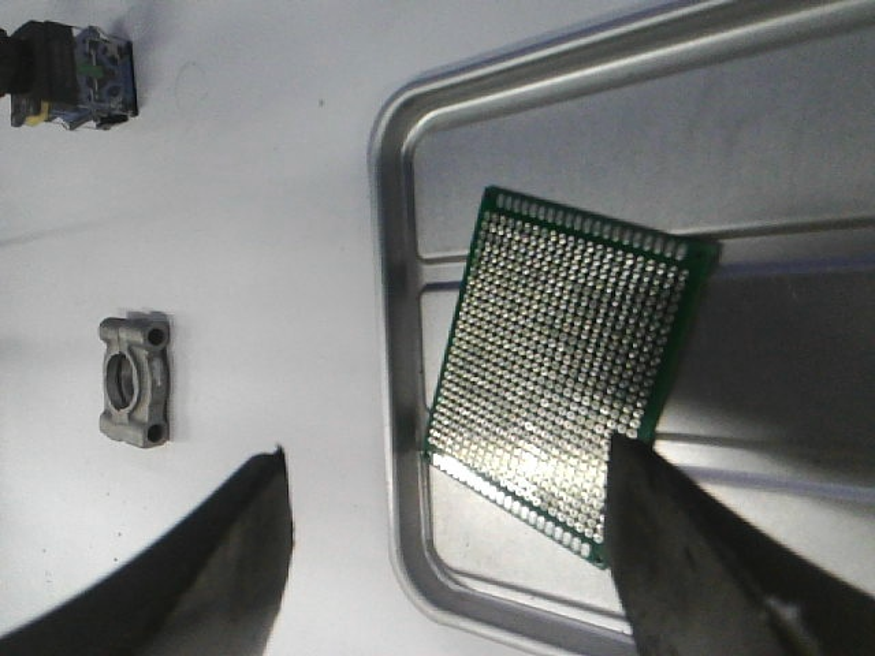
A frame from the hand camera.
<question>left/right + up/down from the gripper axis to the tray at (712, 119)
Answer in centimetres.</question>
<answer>Right: 5.6cm, up: 5.9cm.</answer>
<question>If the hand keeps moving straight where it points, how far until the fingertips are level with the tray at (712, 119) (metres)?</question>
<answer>0.051m.</answer>
